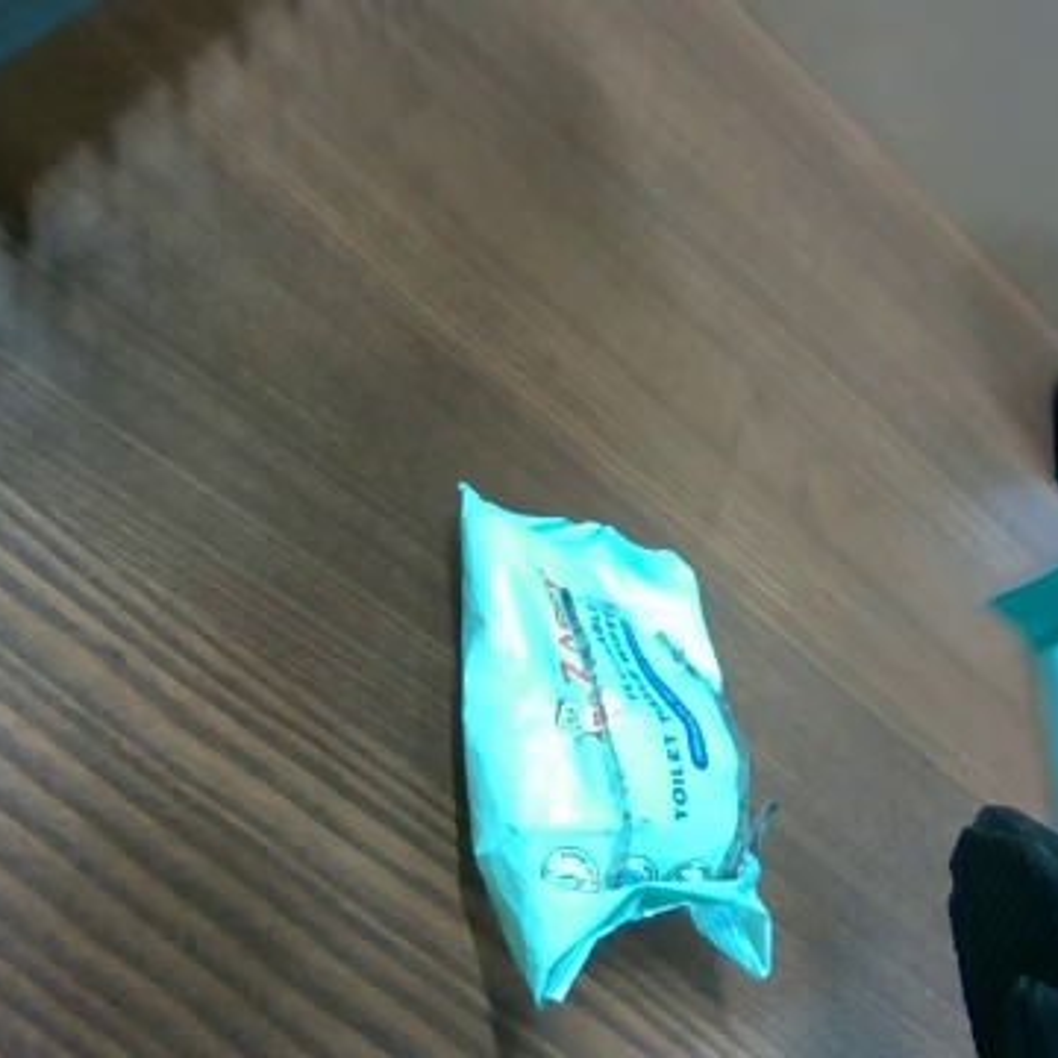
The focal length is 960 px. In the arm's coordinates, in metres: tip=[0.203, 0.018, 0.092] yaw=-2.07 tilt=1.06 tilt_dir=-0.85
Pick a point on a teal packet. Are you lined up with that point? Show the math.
Teal packet: at (609, 762)
Spot straight below the gripper: (143, 951)
Gap right in the picture ≈ 0.084 m
Gap up in the picture ≈ 0.040 m
Picture right, in the arm's axes = (cos(yaw), sin(yaw)) = (cos(-2.07), sin(-2.07)) = (-0.479, -0.878)
Picture up, in the arm's axes = (-sin(yaw), cos(yaw)) = (0.878, -0.479)
Move = gap right × picture right + gap up × picture up = 0.084 × (-0.479, -0.878) + 0.040 × (0.878, -0.479) = (-0.005, -0.093) m
New position = tip + move = (0.203, 0.018) + (-0.005, -0.093) = (0.198, -0.075) m
Length of the move = √((-0.005)² + (-0.093)²) = 0.093 m
Lined up (within 0.02 m)? 0.093 ≥ 0.02, so no
